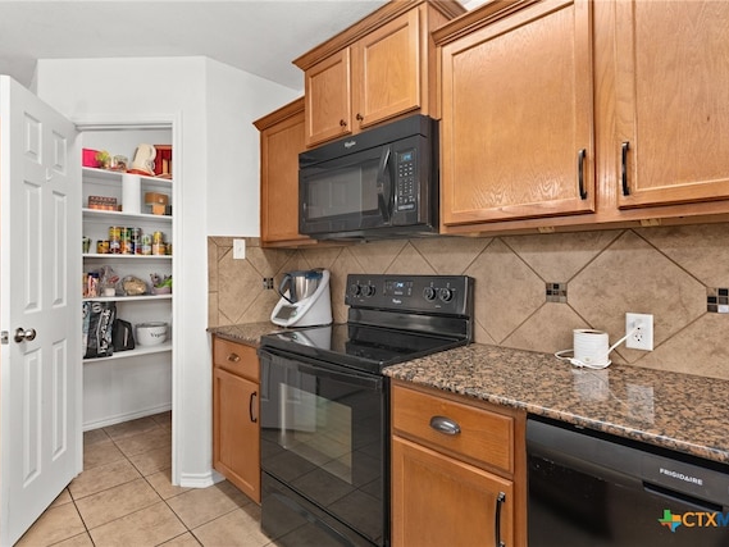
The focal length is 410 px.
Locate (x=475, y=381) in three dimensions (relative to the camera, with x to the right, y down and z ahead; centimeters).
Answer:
(32, 31, 116)

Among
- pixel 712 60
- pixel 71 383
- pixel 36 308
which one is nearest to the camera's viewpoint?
pixel 712 60

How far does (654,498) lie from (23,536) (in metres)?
2.39

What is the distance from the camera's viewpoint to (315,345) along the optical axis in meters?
1.63

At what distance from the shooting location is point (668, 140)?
1.04 m

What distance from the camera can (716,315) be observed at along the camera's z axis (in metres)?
1.20

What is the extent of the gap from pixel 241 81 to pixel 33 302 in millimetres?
1616

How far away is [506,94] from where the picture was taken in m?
1.34

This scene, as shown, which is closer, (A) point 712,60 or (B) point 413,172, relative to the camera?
(A) point 712,60

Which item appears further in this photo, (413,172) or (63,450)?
(63,450)

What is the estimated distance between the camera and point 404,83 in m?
1.54

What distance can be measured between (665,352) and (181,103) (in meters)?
2.51

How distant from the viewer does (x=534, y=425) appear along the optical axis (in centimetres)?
97

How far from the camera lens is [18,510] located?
5.63ft

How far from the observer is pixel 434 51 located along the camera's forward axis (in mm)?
1525

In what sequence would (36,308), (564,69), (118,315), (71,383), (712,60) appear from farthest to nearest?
1. (118,315)
2. (71,383)
3. (36,308)
4. (564,69)
5. (712,60)

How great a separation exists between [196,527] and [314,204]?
1603 mm

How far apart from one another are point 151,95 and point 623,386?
2.59m

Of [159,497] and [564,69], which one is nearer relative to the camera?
[564,69]

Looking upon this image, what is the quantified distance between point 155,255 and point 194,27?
1.64m

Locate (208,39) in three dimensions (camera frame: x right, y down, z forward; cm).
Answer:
(-82, -122, 210)

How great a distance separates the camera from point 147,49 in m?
2.19

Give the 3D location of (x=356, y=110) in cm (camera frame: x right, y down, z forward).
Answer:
(-3, -69, 171)
